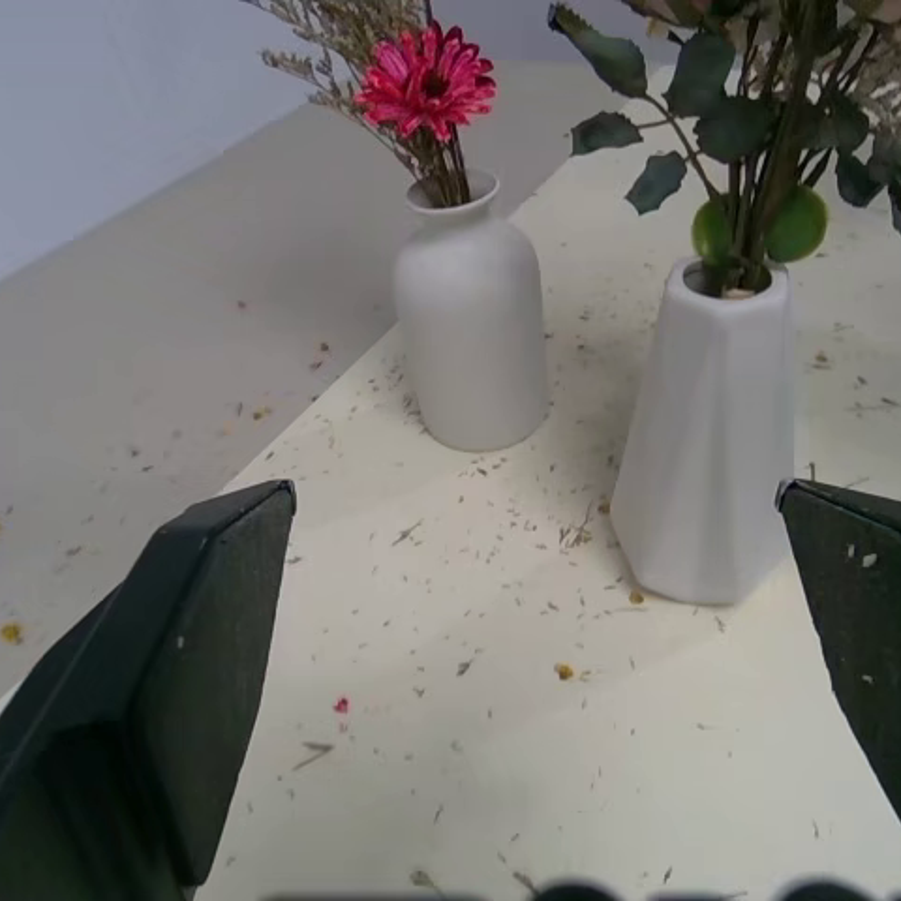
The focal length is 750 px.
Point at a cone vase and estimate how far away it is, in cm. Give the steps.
Position in the image: (712, 430)
Opposite edges: (631, 424), (793, 443)
Size in pixels = √((793 − 631)² + (443 − 424)²) = 163 px
True size ≈ 6.0 cm
Depth = focal length × true size ÷ size in pixels = 750 × 6.0 ÷ 163 = 27.6 cm
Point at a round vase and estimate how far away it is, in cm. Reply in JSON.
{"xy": [468, 312], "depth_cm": 34.9}
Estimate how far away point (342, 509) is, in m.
0.39
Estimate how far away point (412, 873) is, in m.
0.26
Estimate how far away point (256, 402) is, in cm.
47.0
